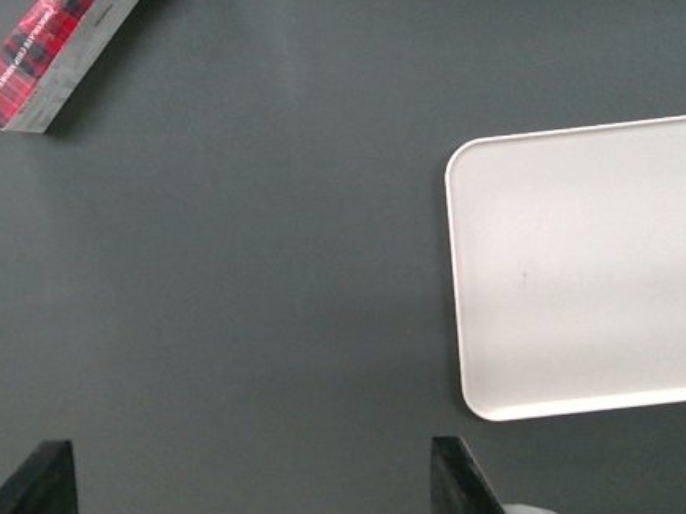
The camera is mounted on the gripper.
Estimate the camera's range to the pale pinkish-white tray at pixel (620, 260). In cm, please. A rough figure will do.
The distance between the lens and the pale pinkish-white tray at pixel (620, 260) is 58 cm.
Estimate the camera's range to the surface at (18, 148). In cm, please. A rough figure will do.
The distance between the lens and the surface at (18, 148) is 53 cm.
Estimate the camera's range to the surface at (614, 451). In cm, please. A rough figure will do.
The distance between the lens and the surface at (614, 451) is 61 cm.
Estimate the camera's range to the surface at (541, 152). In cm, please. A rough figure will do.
The distance between the lens and the surface at (541, 152) is 56 cm.
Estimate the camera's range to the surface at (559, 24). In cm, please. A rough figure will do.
The distance between the lens and the surface at (559, 24) is 55 cm.
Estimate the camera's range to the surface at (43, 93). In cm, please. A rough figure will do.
The distance between the lens and the surface at (43, 93) is 47 cm.
